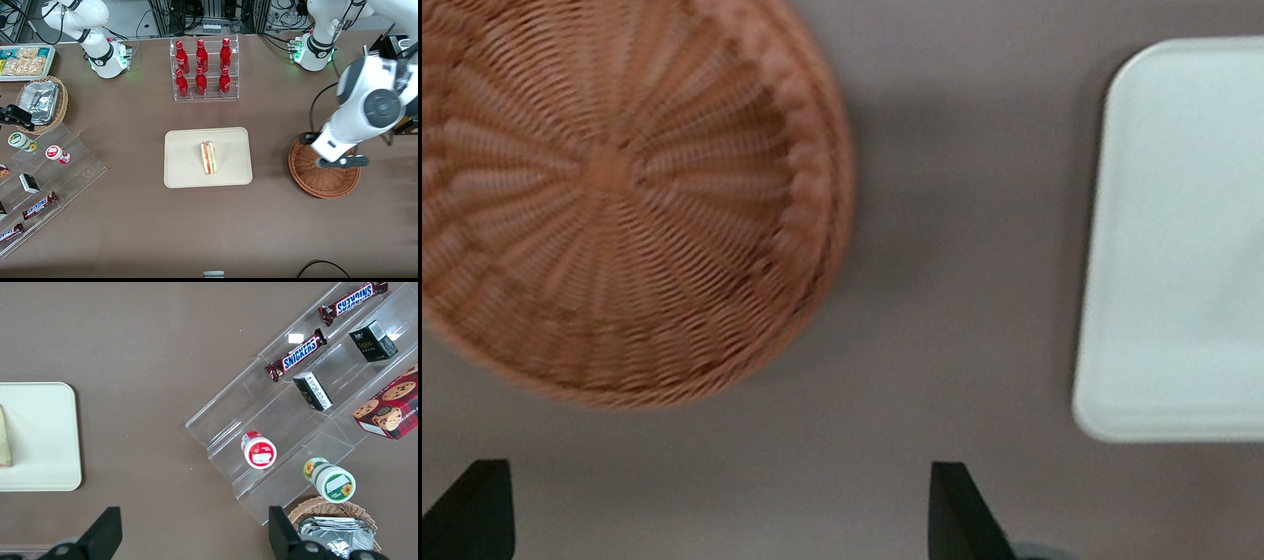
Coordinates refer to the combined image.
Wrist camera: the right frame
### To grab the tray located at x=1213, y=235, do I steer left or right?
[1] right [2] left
[1]

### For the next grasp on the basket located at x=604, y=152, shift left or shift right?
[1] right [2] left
[2]

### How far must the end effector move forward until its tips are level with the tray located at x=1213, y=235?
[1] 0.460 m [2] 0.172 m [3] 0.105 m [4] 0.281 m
[4]

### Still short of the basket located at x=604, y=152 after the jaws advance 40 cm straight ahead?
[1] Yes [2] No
[2]

